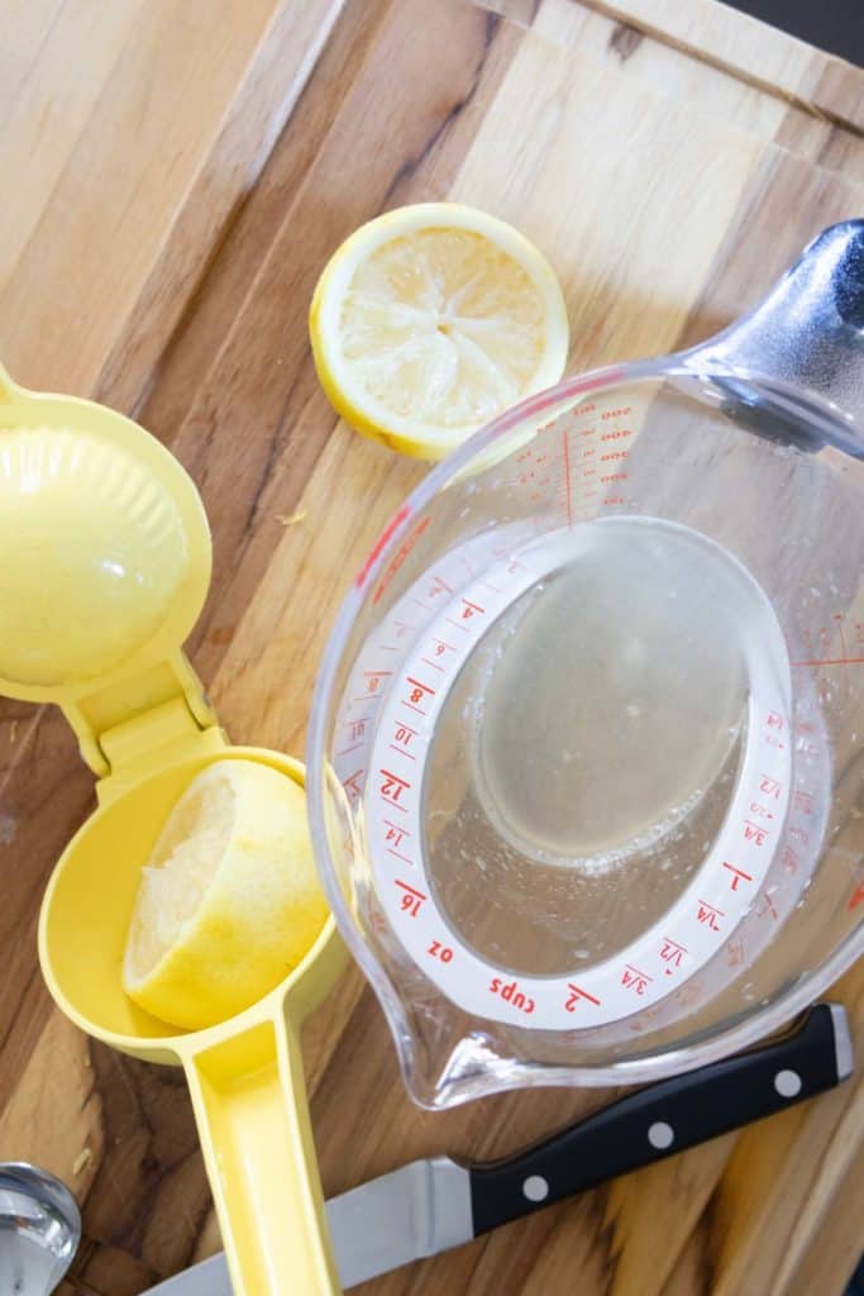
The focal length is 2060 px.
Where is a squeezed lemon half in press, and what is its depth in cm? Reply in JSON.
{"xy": [224, 897], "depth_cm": 44.3}
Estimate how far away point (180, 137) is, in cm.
49.9
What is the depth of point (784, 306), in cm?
42.4
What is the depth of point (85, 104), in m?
0.503
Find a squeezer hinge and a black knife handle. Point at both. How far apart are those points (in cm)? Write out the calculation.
Squeezer hinge: at (146, 725), depth ≈ 47.5 cm
Black knife handle: at (666, 1120), depth ≈ 47.3 cm
Offset in the image plane ≈ 15.0 cm
Depth offset = 47.5 − 47.3 = 0.2 cm
Distance = √(offset in the image plane² + depth offset²) = √(15.0² + 0.2²) = 15.0 cm
